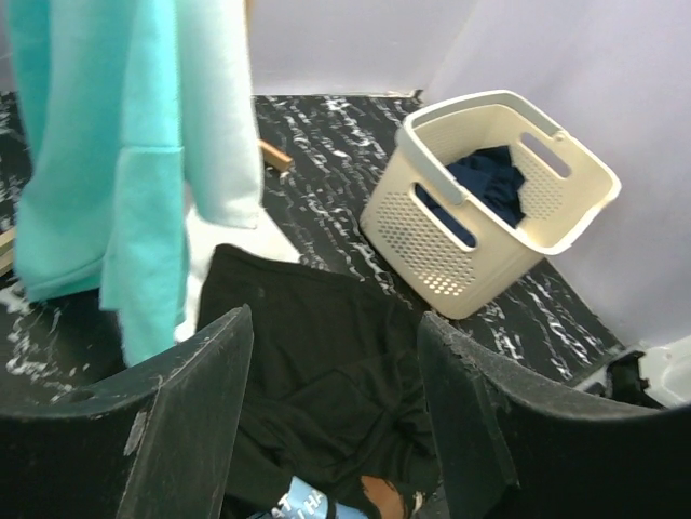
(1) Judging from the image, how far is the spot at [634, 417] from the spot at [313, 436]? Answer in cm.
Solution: 42.3 centimeters
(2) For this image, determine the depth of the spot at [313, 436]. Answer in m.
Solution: 0.429 meters
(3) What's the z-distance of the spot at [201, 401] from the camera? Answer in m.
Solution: 0.095 meters
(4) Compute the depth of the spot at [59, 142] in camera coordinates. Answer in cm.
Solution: 30.7 centimeters
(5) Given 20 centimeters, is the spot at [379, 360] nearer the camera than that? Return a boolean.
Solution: false
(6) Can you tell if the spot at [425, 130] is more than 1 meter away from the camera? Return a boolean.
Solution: false
